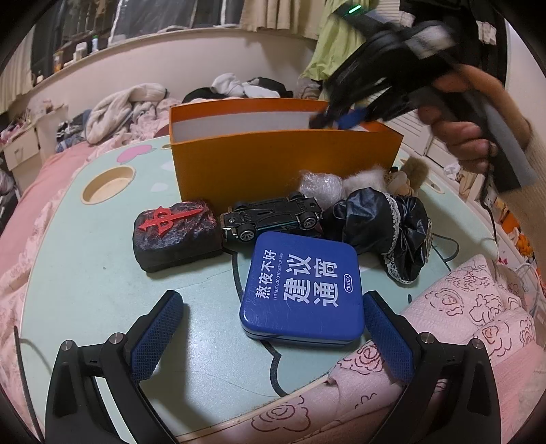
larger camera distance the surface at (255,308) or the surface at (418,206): The surface at (418,206)
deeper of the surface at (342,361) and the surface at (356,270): The surface at (356,270)
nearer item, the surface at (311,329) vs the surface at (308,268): The surface at (311,329)
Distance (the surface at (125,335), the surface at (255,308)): 6.4 cm
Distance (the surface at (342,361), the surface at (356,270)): 5.4 cm
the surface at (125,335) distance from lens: 6.4 cm
